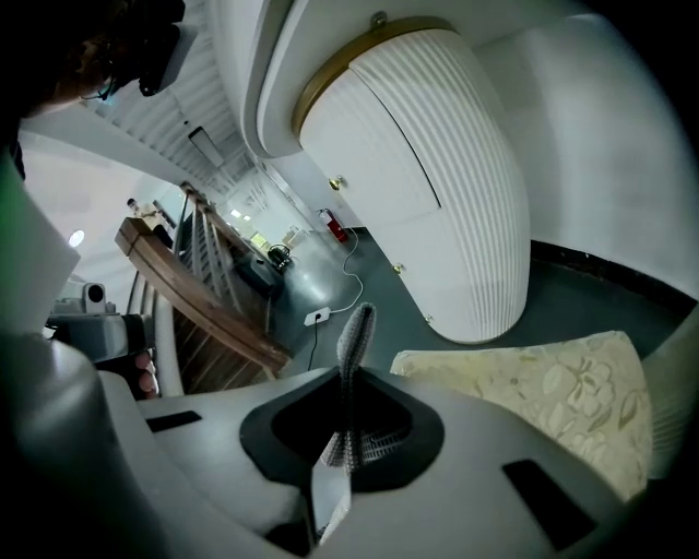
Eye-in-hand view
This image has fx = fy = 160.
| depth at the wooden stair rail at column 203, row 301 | 69.0cm |
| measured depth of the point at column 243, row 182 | 337.5cm |
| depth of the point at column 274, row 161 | 198.9cm |
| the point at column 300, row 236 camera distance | 419.7cm |
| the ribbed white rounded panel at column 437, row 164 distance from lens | 16.7cm |
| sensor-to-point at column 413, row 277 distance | 36.8cm |
